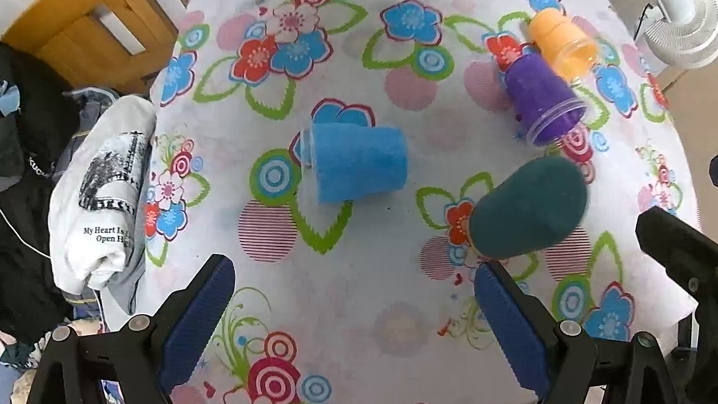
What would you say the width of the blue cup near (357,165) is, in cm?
That'd be about 7.3 centimetres.
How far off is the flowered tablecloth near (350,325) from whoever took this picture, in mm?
245 millimetres, roughly.
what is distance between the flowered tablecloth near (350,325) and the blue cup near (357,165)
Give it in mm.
I get 138 millimetres.
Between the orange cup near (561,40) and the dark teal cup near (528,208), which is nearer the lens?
The dark teal cup is nearer the lens.
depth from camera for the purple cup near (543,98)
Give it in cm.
Roughly 23.3 centimetres from the viewpoint.
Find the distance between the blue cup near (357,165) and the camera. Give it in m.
The camera is 0.229 metres from the blue cup near (357,165).
